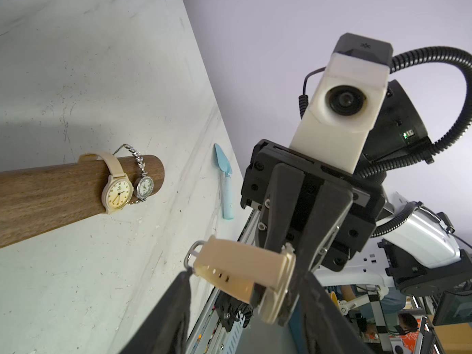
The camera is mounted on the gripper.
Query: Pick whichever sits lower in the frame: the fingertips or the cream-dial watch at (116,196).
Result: the fingertips
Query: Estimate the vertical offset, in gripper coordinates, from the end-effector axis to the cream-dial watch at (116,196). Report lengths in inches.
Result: down by 2.2 inches
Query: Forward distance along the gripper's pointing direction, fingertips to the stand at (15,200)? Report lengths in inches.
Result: 2.8 inches
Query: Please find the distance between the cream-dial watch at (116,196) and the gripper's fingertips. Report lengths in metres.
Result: 0.195 metres
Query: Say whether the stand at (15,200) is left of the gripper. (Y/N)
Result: Y
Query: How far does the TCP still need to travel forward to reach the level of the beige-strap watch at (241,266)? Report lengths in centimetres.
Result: 0.9 centimetres
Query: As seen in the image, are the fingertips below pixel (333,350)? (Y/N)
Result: N
